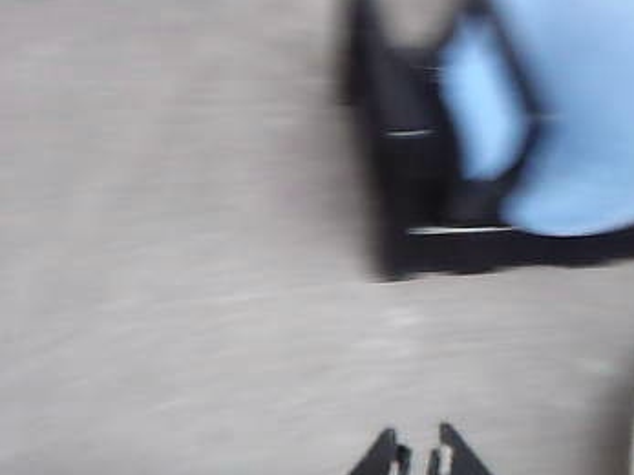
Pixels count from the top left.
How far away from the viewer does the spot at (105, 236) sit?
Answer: 34.1 centimetres
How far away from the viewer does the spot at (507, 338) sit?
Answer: 31.8 centimetres
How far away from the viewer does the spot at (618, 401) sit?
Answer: 30.2 centimetres
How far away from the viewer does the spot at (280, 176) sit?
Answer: 36.8 centimetres
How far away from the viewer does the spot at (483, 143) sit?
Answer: 35.6 centimetres
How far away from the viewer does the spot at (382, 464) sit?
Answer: 11.2 centimetres
